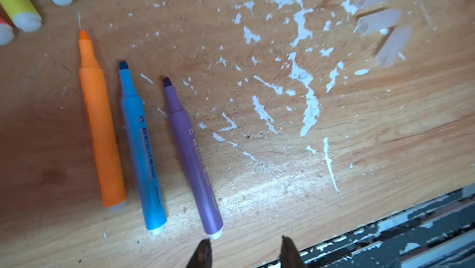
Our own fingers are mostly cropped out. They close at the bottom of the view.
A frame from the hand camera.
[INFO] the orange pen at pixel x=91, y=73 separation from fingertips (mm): 149
